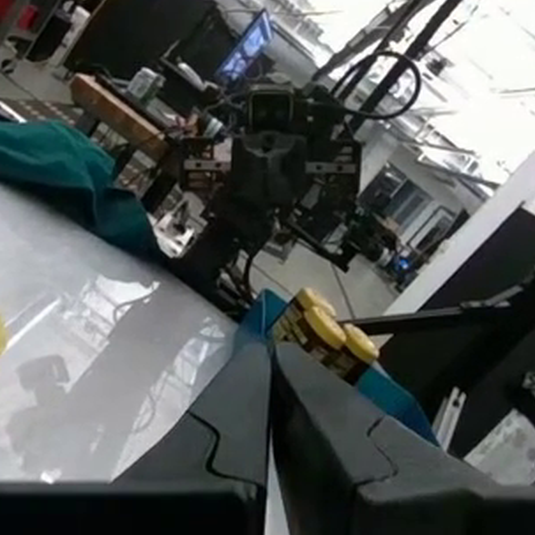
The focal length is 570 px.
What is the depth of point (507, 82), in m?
4.500
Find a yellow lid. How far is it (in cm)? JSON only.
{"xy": [320, 322], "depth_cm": 57.6}
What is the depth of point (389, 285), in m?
4.961
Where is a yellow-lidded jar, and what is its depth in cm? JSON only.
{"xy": [355, 357], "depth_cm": 60.7}
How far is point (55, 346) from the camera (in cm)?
45.3
